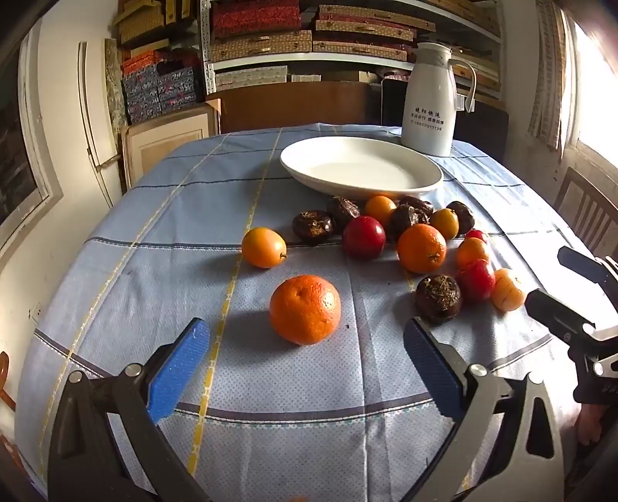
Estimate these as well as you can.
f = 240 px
If a robot asked for the item further right, in the camera's view, chose wrongly, which did it take, the white thermos jug at <430, 110> or the large orange at <305, 306>?
the large orange
If a printed copy of the photo were rotated by 180 degrees once, where would the white thermos jug at <430, 110> be, right or left?
left
A laser rangefinder at the camera fires one pulse that strikes both the red apple at <363, 238> and the white thermos jug at <430, 110>. Does the reflection off the red apple at <363, 238> come back later?
no
Applying a synthetic depth-of-field filter focused right near the lens, which would lose less detail, the large orange at <305, 306> or the white thermos jug at <430, 110>?
the large orange
Measuring in pixels up from the bottom edge of the photo, is the red apple at <363, 238> at a lesser height than the white thermos jug at <430, 110>?
yes
